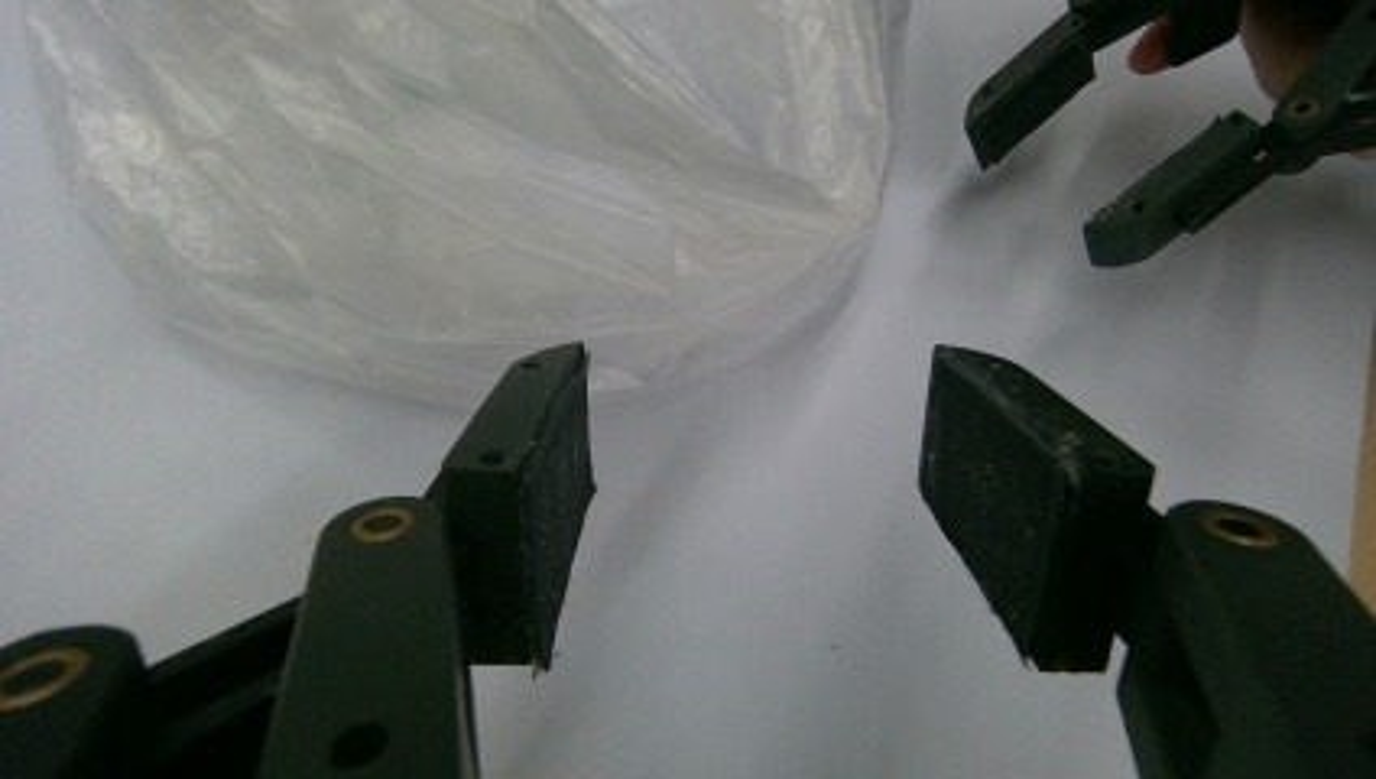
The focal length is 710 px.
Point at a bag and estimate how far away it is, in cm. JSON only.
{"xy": [488, 180], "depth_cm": 18.9}
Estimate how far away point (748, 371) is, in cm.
17.9
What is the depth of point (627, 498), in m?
0.158
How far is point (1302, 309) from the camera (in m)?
0.233
